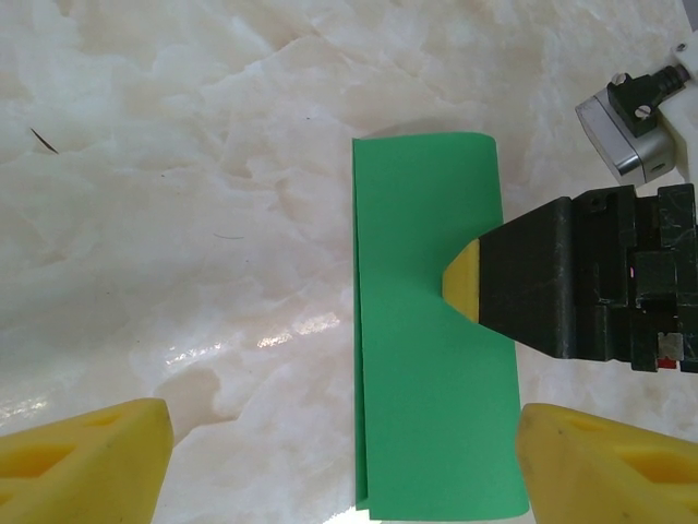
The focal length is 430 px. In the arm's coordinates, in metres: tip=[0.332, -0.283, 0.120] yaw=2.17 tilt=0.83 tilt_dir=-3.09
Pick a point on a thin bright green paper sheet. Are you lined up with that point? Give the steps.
Thin bright green paper sheet: at (437, 384)
Spot straight below the gripper: (223, 393)
Offset right in the image: about 0.105 m
Offset up in the image: about 0.002 m
Image right, in the arm's axes = (cos(yaw), sin(yaw)) = (cos(2.17), sin(2.17)) = (-0.564, 0.826)
Image up, in the arm's axes = (-sin(yaw), cos(yaw)) = (-0.826, -0.564)
Move = offset right * image right + offset up * image up = 0.105 * (-0.564, 0.826) + 0.002 * (-0.826, -0.564) = (-0.061, 0.086) m
Target = tip + move = (0.332, -0.283) + (-0.061, 0.086) = (0.271, -0.197) m
Length of the move = sqrt((-0.061)^2 + 0.086^2) = 0.105 m
Lined up (within 0.02 m)? 0.105 >= 0.02, so no
